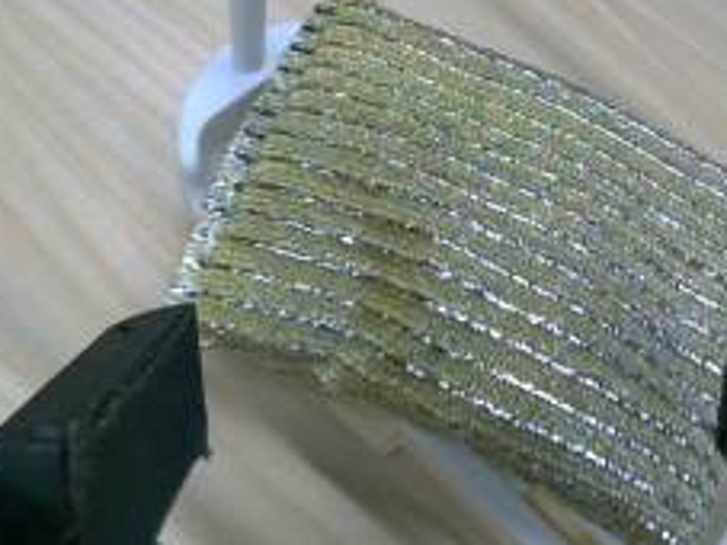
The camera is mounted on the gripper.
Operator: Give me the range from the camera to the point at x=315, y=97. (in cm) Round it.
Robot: Close to 15 cm.
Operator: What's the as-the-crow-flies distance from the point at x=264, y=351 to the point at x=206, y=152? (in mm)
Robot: Estimated: 51 mm.
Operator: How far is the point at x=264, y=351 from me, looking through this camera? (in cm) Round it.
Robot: Maybe 14 cm.
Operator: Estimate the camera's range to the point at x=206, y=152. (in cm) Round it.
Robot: It's roughly 16 cm from the lens.
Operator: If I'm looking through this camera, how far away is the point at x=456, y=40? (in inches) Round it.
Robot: Approximately 6 in.
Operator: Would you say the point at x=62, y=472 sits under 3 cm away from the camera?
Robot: No
